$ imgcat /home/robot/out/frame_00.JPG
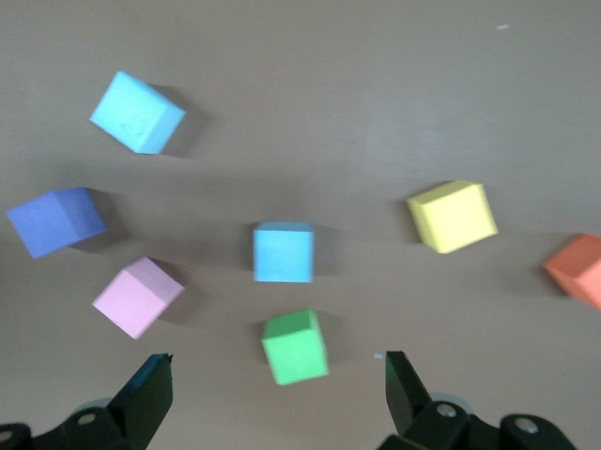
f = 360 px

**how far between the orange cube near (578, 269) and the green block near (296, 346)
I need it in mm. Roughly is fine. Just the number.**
341

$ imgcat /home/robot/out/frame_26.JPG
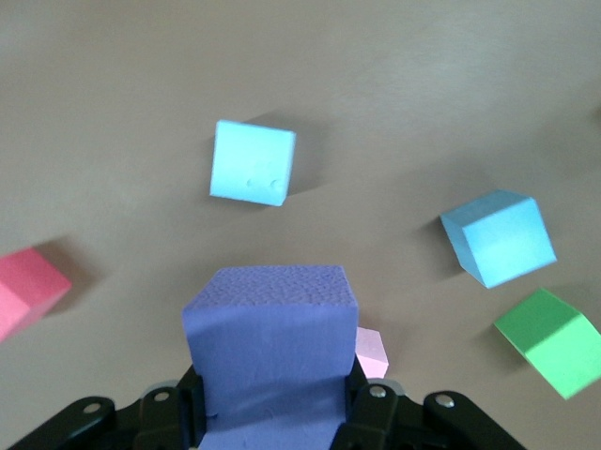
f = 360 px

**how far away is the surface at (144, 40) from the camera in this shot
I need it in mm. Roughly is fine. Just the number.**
329

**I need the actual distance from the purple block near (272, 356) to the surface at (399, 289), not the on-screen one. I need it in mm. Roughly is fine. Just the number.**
274

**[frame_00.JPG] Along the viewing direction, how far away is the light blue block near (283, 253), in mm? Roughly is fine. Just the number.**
402

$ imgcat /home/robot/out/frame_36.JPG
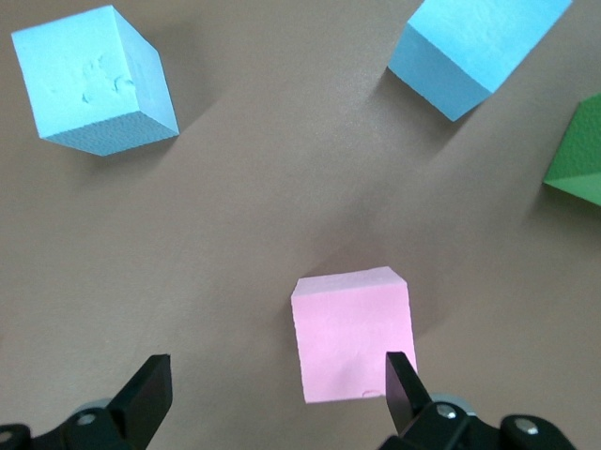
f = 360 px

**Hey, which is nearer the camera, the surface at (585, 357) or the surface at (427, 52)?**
surface at (427, 52)

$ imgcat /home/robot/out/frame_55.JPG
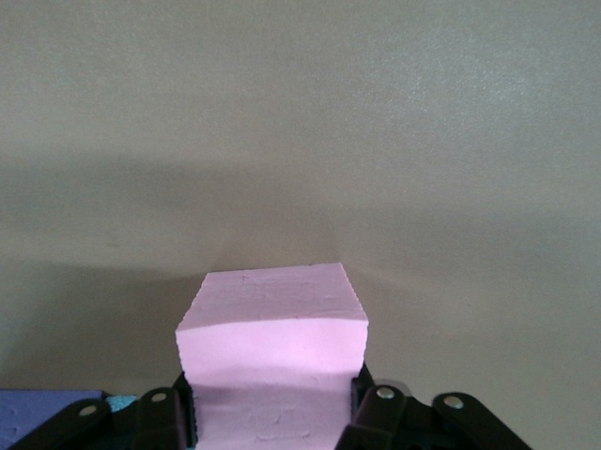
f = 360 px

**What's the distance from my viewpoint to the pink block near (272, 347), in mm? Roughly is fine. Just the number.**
117

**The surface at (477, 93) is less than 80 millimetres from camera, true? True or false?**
false

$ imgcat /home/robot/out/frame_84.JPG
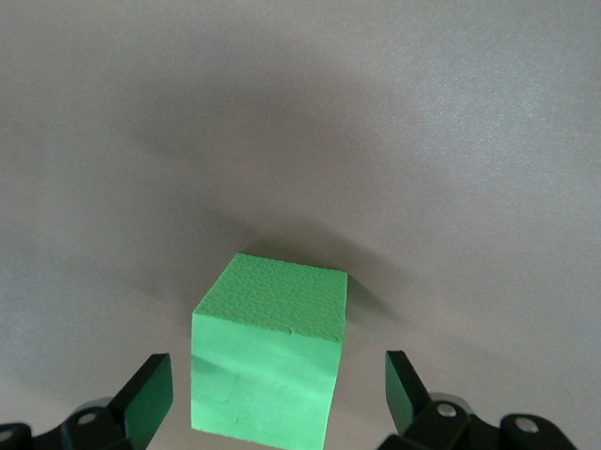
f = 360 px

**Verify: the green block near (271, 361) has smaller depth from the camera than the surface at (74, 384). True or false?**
true

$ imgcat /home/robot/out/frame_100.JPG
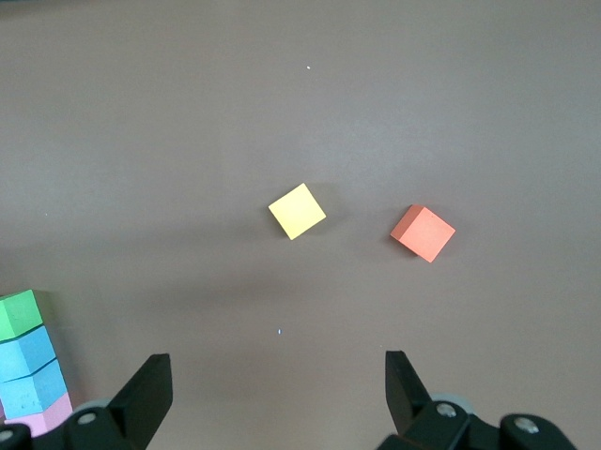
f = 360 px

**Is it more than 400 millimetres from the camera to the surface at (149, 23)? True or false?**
true

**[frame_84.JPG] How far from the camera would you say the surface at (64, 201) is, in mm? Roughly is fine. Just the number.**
197

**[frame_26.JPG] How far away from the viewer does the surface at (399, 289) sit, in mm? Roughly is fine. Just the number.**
373

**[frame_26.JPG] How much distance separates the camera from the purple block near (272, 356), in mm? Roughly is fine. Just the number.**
122

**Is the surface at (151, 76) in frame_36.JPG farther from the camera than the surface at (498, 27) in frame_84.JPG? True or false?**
true

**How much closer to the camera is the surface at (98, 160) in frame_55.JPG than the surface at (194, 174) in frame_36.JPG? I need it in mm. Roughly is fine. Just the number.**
100

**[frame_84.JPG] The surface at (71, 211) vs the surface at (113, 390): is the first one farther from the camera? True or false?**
false

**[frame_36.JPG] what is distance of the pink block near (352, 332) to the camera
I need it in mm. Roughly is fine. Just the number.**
195

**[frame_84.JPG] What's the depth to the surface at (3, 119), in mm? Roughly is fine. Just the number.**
185

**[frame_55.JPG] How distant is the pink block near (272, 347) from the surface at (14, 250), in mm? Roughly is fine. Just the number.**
132

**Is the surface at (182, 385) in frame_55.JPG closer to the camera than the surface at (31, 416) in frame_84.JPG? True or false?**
true

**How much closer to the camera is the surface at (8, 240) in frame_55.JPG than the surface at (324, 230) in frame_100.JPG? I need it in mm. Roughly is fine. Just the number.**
430

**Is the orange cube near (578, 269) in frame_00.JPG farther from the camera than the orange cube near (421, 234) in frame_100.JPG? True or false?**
false

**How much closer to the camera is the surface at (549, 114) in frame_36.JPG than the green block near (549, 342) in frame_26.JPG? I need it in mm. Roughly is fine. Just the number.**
76

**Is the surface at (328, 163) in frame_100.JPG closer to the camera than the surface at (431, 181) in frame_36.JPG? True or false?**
false

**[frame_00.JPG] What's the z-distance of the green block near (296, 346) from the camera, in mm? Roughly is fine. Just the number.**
424

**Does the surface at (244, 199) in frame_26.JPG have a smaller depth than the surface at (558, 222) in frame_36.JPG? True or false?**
false

